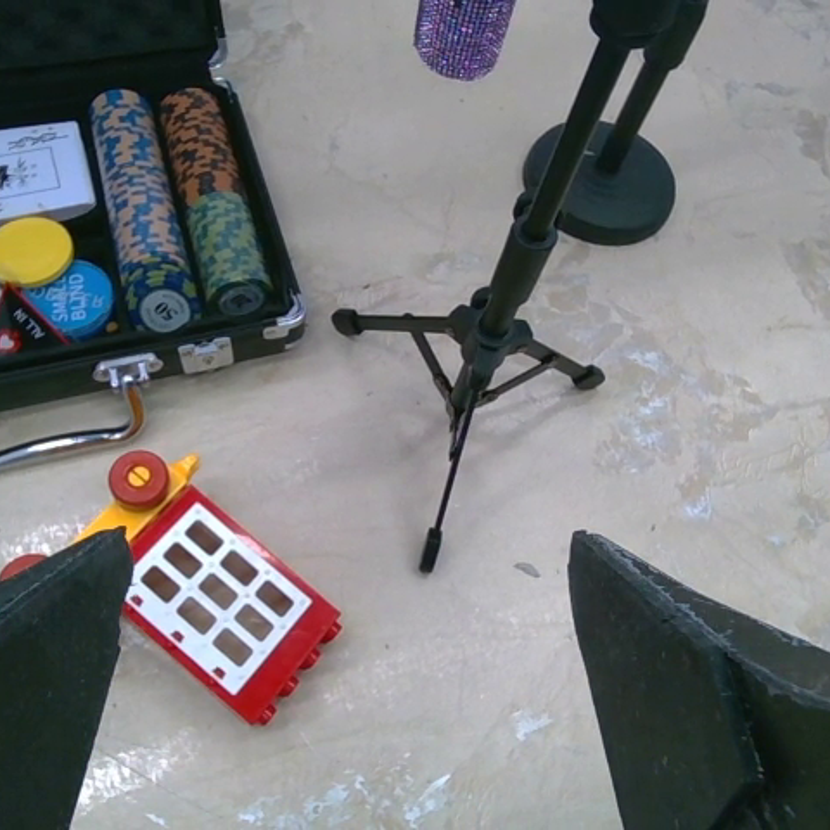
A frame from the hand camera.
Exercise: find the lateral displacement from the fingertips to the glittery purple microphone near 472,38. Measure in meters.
Right by 0.042 m.

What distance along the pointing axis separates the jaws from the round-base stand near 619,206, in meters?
Approx. 0.373 m.

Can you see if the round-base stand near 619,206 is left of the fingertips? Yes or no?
No.

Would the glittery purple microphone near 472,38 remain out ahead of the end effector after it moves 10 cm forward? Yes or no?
Yes.

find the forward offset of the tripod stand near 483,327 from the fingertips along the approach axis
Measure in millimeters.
Approx. 185 mm.

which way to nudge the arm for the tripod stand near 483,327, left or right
Right.

